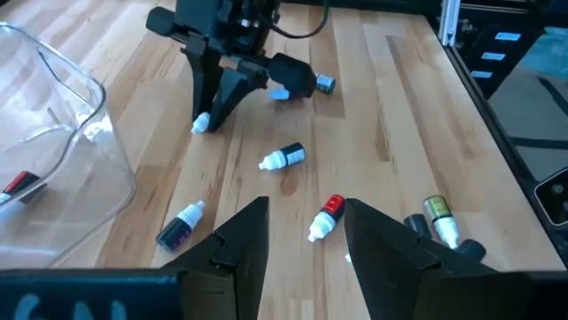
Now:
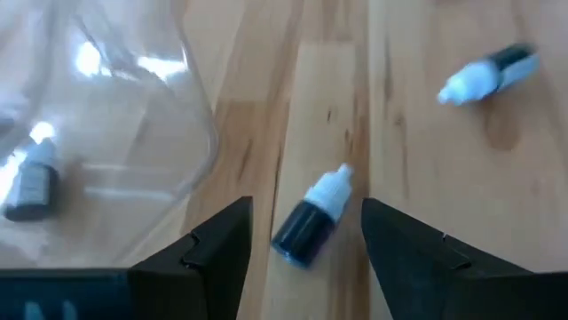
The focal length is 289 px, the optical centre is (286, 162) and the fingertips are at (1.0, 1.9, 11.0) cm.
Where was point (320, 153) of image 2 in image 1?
[194, 195]
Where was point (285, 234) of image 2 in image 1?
[163, 233]
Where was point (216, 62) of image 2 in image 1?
[140, 142]
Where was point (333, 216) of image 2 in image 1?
[190, 225]
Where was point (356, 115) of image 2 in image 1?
[217, 175]
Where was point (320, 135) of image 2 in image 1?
[195, 186]
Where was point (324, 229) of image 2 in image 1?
[184, 231]
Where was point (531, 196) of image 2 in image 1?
[294, 218]
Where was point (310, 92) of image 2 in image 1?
[194, 162]
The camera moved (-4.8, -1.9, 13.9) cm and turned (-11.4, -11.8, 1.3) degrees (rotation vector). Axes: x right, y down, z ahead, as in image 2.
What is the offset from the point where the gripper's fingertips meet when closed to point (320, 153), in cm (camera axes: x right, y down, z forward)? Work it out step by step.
Same point in image 1: (194, 195)
Lens distortion: small
With the camera's turn undone = (194, 195) rotated by (11.4, 11.8, -1.3) degrees = (257, 138)
Disparity in x = 257 - 320 = -63 px
Pixels from centre = 257 - 286 = -29 px
Depth = (focal length * move right - pixels from centre * move ahead) / disparity = (289 * (-4.8) - (-29) * 13.9) / (-63) = (-1387.2 - (-403.1)) / (-63) = -984.1 / (-63) = 15.6 cm
Right of the camera = (x - centre x) * depth / focal length = (320 - 286) * 15.6 / 289 = 1.8 cm
Down from the camera = (y - centre y) * depth / focal length = (153 - 162) * 15.6 / 289 = -0.5 cm
From the fingertips = (right, down, depth) - fingertips = (1.8, -0.5, 15.6) - (1.0, 1.9, 11.0) = (0.8, -2.4, 4.6) cm
Between the fingers? no
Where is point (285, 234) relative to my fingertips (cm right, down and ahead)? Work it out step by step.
Same point in image 1: (163, 233)
Lens distortion: small
With the camera's turn undone = (163, 233) rotated by (11.4, 11.8, -1.3) degrees = (232, 173)
Disparity in y = 173 - 234 = -61 px
Pixels from centre = 173 - 162 = 11 px
Depth = (focal length * move down - pixels from centre * move ahead) / disparity = (289 * (-1.9) - 11 * 13.9) / (-61) = (-549.1 - 152.9) / (-61) = -702 / (-61) = 11.5 cm
Right of the camera = (x - centre x) * depth / focal length = (285 - 286) * 11.5 / 289 = 0.0 cm
Down from the camera = (y - centre y) * depth / focal length = (234 - 162) * 11.5 / 289 = 2.9 cm
From the fingertips = (right, down, depth) - fingertips = (0.0, 2.9, 11.5) - (1.0, 1.9, 11.0) = (-1.0, 1.0, 0.5) cm
Between the fingers? maybe
